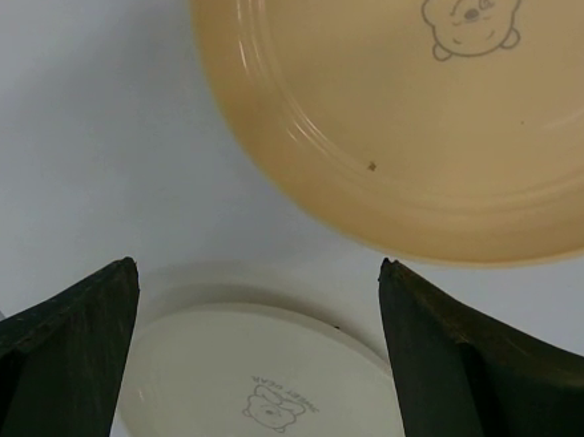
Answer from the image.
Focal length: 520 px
Need depth of the cream plate at <276, 420> from the camera.
Answer:
From where the picture was taken, the cream plate at <276, 420> is about 336 mm away.
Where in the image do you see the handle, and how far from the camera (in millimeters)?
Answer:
I can't tell, because I don't see any handle.
Locate the orange plate and estimate the distance from the camera (millimeters).
Answer:
<448, 61>, 195 mm
What distance separates the spot at <349, 234> from the camera?
Answer:
Relative to the camera, the spot at <349, 234> sits at a depth of 220 mm.
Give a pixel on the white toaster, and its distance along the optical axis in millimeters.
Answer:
I can't spot any white toaster.
